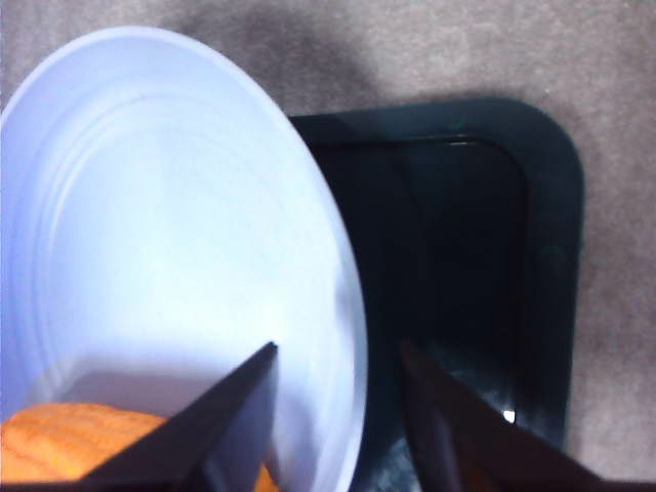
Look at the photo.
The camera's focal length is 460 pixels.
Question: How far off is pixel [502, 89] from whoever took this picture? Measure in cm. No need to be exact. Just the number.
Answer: 13

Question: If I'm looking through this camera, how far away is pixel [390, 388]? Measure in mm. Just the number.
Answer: 143

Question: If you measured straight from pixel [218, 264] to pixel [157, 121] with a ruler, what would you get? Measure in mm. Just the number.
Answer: 61

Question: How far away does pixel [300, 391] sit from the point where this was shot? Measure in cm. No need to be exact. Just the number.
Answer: 15

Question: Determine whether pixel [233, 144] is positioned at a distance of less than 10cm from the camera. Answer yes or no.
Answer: no

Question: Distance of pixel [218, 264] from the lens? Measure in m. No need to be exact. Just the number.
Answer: 0.17

